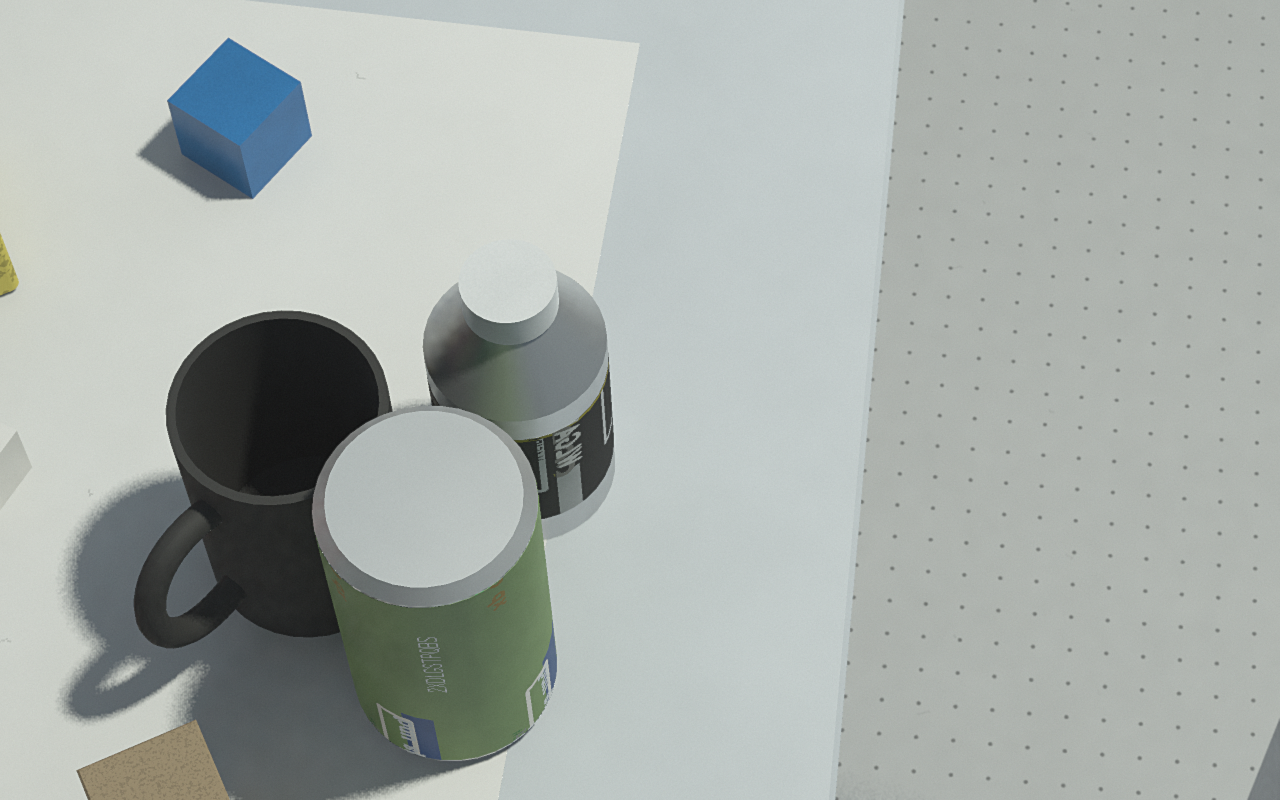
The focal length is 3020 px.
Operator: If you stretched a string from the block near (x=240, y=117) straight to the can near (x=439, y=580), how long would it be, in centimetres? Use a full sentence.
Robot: The block near (x=240, y=117) and the can near (x=439, y=580) are 25.5 cm apart.
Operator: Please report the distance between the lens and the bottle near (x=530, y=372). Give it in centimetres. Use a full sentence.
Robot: Looking through the camera, the bottle near (x=530, y=372) is about 92.7 cm away.
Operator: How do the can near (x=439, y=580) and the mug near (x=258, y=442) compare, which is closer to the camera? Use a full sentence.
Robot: Measured from the camera, the closer of the can near (x=439, y=580) and the mug near (x=258, y=442) is the can.
